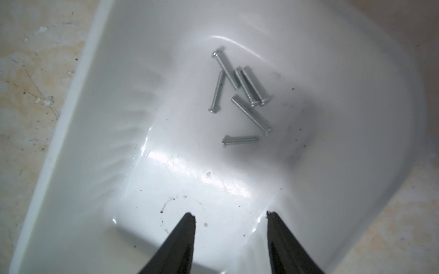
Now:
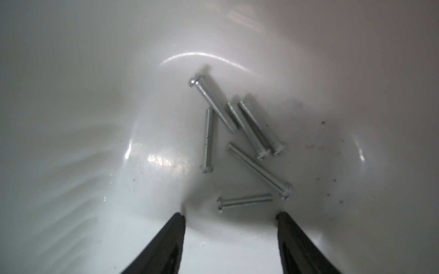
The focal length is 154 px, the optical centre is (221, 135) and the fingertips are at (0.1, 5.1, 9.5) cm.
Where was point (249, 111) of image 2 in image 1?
[247, 75]
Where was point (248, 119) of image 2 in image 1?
[246, 81]
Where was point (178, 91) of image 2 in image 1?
[202, 61]
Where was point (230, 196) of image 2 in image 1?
[230, 137]
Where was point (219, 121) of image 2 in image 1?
[227, 81]
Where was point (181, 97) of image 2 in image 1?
[204, 65]
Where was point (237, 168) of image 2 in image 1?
[237, 115]
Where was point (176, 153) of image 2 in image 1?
[196, 101]
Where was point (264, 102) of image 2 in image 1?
[256, 73]
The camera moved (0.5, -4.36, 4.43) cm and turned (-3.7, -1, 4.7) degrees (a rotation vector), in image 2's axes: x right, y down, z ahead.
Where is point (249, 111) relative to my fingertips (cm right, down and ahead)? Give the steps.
Same point in image 1: (247, 75)
Lens distortion: small, but non-square pixels can throw off triangulation
Estimated depth ~ 7.8 cm
Right of the camera = (x - centre x) * depth / focal length = (249 - 221) * 7.8 / 154 = 1.4 cm
Down from the camera = (y - centre y) * depth / focal length = (111 - 135) * 7.8 / 154 = -1.2 cm
From the fingertips = (right, down, depth) - fingertips = (1.4, -1.2, 7.8) - (0.1, 5.1, 9.5) = (1.3, -6.3, -1.7) cm
Would the fingertips close on that exact spot? no
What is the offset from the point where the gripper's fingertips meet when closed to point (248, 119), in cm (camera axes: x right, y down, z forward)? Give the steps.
Same point in image 1: (246, 81)
Lens distortion: small, but non-square pixels can throw off triangulation
Estimated depth ~ 8.2 cm
Right of the camera = (x - centre x) * depth / focal length = (248 - 221) * 8.2 / 154 = 1.4 cm
Down from the camera = (y - centre y) * depth / focal length = (119 - 135) * 8.2 / 154 = -0.9 cm
From the fingertips = (right, down, depth) - fingertips = (1.4, -0.9, 8.2) - (0.1, 5.1, 9.5) = (1.3, -6.0, -1.3) cm
Would the fingertips close on that exact spot? no
